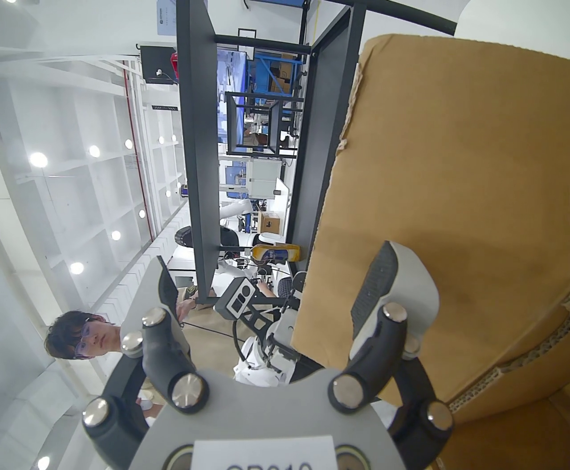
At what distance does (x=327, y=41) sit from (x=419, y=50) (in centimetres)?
64.0

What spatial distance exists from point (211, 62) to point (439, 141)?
2.318 feet

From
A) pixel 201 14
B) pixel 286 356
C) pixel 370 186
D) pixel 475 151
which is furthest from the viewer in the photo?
pixel 201 14

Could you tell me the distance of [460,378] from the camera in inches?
4.82

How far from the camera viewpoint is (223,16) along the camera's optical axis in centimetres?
270.5

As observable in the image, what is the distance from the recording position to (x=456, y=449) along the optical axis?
0.14 m

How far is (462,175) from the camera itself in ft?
0.30

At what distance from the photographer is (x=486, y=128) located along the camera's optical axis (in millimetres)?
83

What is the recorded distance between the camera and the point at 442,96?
0.291 ft

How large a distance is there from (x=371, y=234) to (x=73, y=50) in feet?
15.21

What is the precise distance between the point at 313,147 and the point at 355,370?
0.69m

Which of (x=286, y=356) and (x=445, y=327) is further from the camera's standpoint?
(x=286, y=356)

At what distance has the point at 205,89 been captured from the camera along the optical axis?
1.731 feet

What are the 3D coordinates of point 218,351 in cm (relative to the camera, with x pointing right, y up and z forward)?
(-21.7, -42.7, 79.3)

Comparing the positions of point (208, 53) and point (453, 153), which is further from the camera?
point (208, 53)

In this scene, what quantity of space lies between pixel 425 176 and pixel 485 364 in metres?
0.11

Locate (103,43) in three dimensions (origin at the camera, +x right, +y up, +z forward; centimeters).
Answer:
(-241.1, 270.9, 265.3)

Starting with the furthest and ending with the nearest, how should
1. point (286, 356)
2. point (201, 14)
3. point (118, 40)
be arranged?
point (118, 40) → point (201, 14) → point (286, 356)

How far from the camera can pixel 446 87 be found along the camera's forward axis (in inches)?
3.41

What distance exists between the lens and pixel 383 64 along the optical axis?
3.81 inches

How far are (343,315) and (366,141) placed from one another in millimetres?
116

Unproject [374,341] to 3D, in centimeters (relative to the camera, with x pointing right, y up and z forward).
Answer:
(3.0, -3.3, 6.6)
